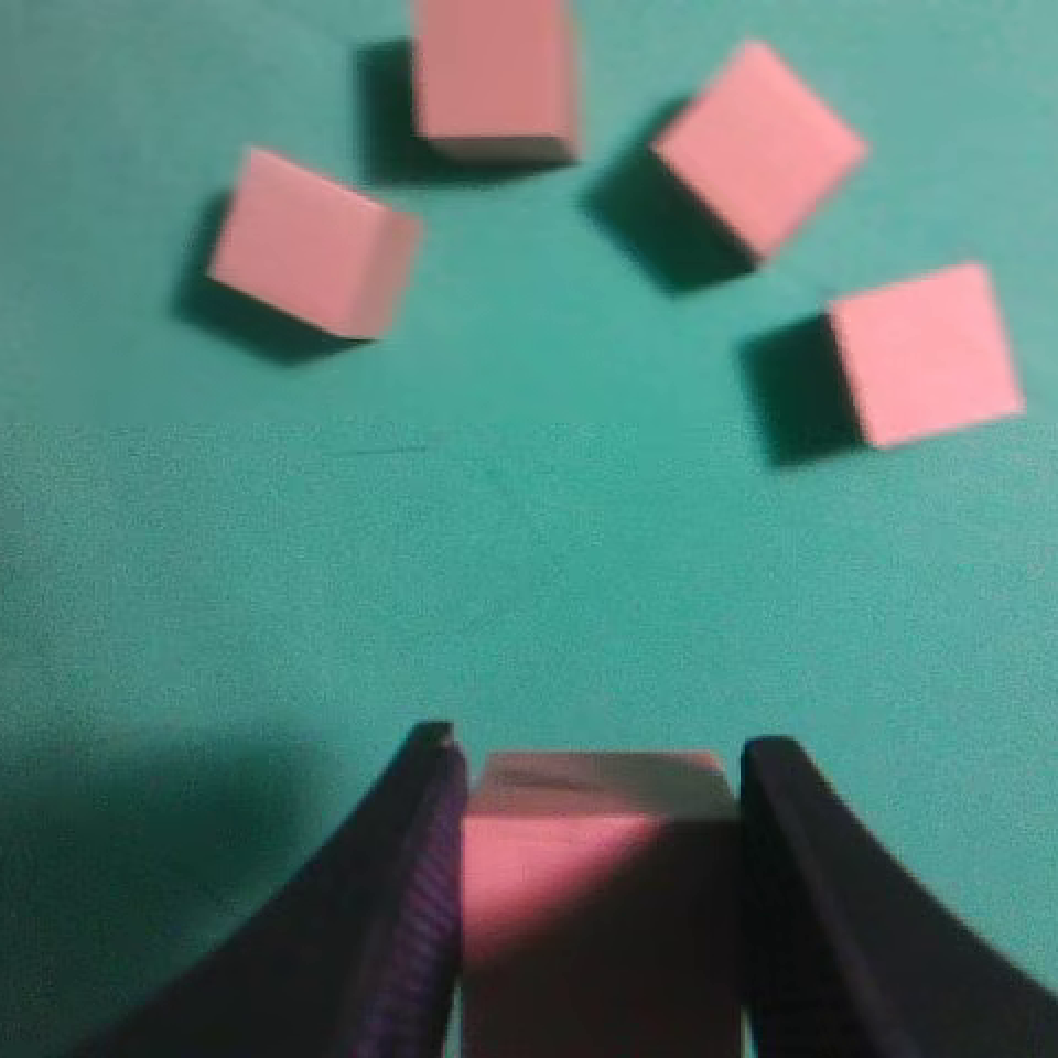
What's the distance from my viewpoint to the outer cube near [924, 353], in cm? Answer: 22.2 cm
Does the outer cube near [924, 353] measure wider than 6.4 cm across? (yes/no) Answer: no
